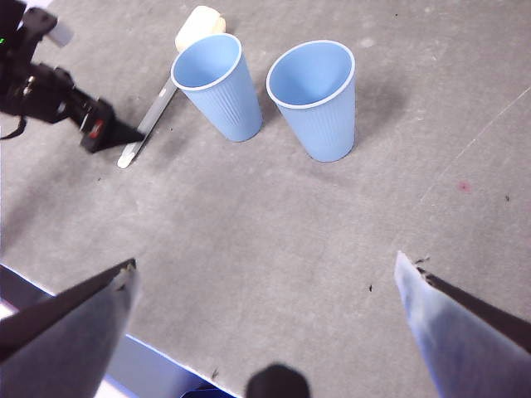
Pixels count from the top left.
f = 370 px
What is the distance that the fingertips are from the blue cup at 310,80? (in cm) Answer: around 29.9 centimetres
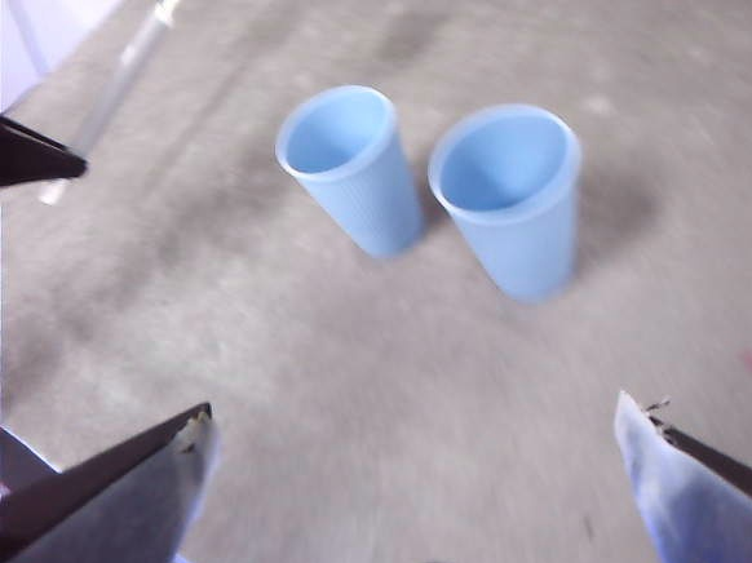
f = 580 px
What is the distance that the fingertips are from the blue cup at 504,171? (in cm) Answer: around 27.5 centimetres
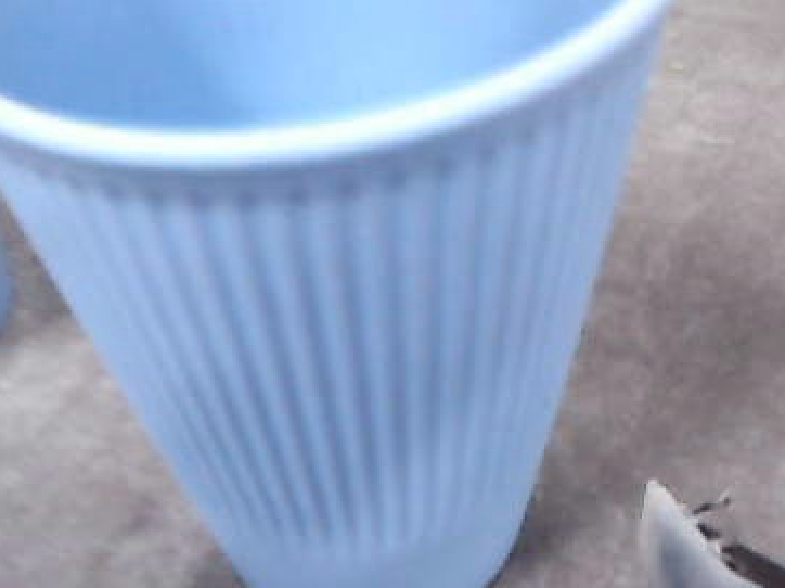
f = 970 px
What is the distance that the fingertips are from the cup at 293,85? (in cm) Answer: around 6.9 centimetres
